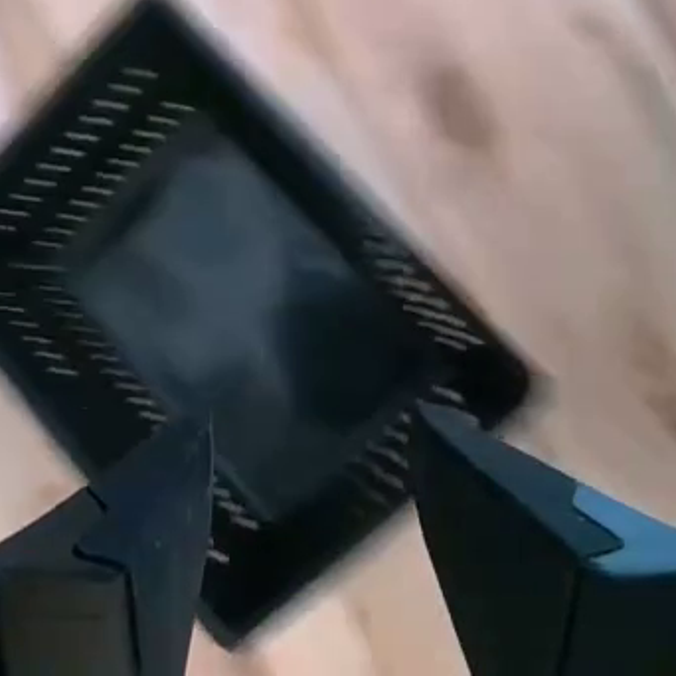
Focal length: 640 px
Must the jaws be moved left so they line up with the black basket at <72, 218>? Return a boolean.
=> true
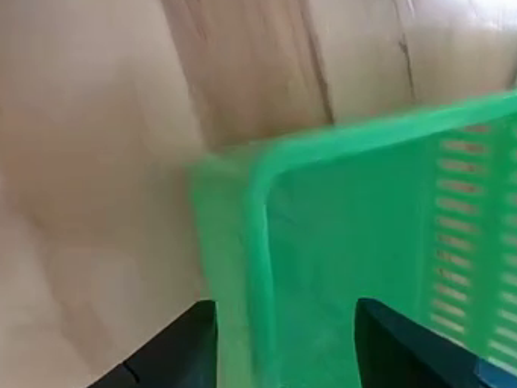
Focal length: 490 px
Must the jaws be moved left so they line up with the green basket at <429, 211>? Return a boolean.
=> false
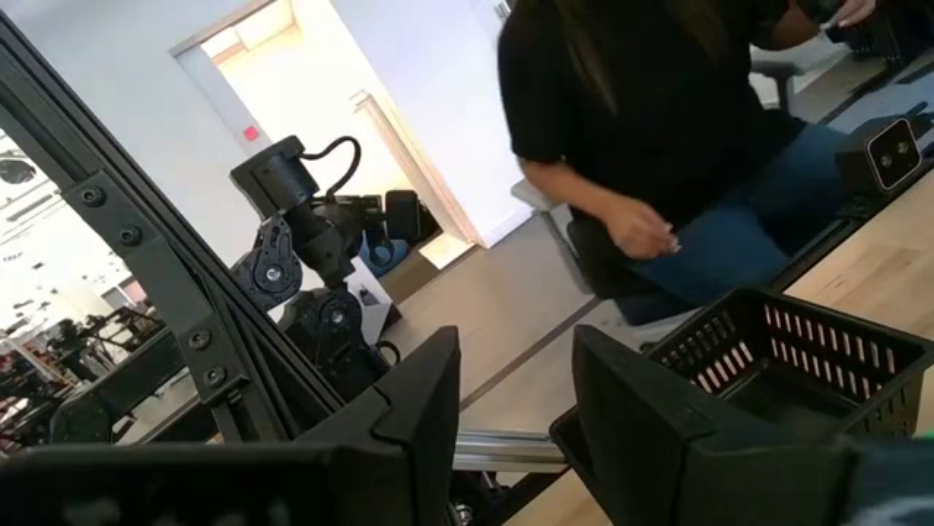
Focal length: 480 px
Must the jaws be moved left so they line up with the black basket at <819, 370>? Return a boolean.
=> false
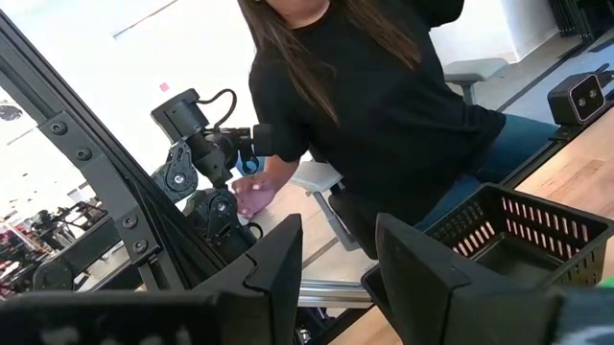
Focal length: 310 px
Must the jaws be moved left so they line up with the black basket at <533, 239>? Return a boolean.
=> false
